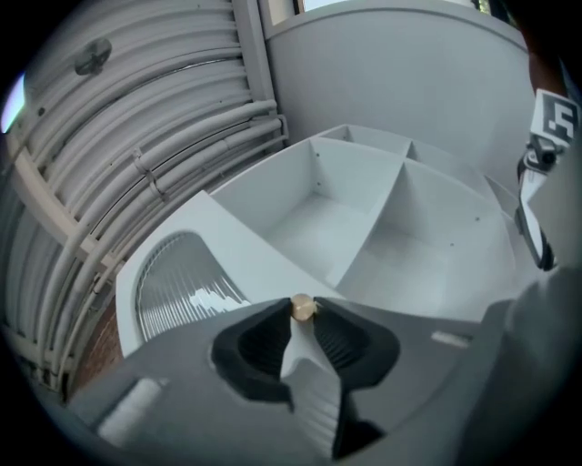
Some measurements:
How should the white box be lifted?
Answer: Keep it level, supporting both sides.
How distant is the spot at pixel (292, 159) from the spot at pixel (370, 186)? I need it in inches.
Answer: around 11.0 inches
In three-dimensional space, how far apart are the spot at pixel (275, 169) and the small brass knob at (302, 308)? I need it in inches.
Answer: around 15.3 inches
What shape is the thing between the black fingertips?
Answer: It looks small and round, like a little ball or knob.
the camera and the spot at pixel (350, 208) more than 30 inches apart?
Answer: no
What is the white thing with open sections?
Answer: It is an open box or tray with dividers.
